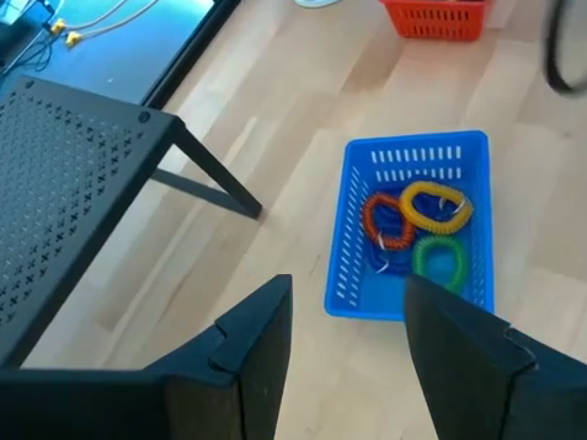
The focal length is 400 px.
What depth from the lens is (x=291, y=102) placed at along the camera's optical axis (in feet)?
1.559

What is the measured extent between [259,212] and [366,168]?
0.399ft

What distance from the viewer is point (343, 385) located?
1.030ft

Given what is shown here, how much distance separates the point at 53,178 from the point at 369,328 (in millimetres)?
274

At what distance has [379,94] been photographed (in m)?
0.433

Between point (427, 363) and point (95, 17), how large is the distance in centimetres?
314.7

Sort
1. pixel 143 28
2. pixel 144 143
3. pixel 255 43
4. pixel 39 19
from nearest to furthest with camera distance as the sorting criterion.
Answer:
pixel 144 143
pixel 255 43
pixel 143 28
pixel 39 19

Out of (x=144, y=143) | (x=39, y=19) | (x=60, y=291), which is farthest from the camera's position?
(x=39, y=19)

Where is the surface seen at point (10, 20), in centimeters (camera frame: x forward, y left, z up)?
(277.0, 191.8, 135.8)

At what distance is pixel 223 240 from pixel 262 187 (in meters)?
0.070

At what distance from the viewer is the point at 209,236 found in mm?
429

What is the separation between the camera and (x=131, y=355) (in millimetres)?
397

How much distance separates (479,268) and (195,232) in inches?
11.33

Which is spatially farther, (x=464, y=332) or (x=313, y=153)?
(x=313, y=153)

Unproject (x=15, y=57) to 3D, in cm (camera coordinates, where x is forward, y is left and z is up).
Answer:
(277.2, 188.9, 111.0)

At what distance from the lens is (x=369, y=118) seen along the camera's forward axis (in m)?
0.423

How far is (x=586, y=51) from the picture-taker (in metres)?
0.367

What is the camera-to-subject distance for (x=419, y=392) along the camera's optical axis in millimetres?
292

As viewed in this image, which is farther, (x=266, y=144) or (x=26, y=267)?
(x=266, y=144)

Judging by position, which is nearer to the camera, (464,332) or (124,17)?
(464,332)

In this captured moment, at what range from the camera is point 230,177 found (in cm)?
35.7

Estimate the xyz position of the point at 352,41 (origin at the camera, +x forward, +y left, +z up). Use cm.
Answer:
(48.4, -7.2, 21.9)

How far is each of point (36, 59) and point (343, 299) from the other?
309.9 centimetres
